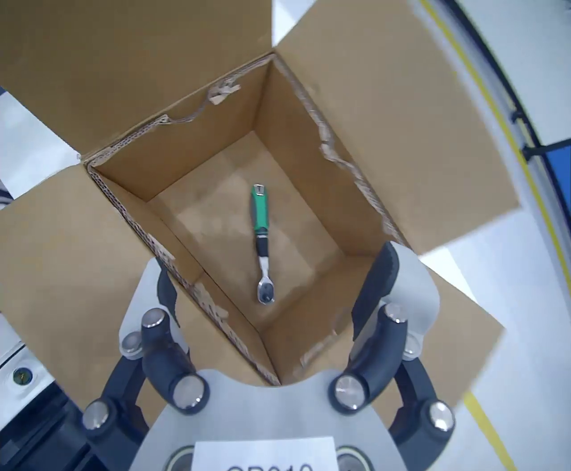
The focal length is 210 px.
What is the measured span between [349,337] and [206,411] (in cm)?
22.4

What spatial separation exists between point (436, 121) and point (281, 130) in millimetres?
193

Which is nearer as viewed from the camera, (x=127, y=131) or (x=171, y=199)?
(x=127, y=131)

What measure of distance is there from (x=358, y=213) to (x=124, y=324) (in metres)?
0.283

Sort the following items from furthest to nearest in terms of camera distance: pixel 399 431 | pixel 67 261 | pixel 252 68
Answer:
pixel 252 68, pixel 67 261, pixel 399 431

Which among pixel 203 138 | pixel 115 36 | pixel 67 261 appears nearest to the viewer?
pixel 115 36

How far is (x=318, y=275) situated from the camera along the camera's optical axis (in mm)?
403

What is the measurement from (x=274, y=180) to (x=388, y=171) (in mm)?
197

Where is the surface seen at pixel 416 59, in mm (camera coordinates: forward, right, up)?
(189, 134, 177)

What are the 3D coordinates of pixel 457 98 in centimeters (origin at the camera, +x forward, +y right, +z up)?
(19.2, 17.7, 14.2)

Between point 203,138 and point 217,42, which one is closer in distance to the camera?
point 217,42

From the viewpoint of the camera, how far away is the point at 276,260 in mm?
384

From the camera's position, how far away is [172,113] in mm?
216

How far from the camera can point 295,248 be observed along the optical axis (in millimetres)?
393

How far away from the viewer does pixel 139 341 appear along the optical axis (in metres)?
0.082

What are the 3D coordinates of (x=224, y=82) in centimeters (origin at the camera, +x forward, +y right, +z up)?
(22.4, -5.9, 17.3)

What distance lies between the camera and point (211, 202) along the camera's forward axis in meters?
0.357

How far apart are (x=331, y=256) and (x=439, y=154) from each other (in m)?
0.240

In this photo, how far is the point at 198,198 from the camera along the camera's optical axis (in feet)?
1.152

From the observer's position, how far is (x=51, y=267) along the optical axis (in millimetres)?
170

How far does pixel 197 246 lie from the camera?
35.1cm

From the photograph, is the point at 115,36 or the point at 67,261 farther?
the point at 67,261

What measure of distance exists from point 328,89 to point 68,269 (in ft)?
1.004
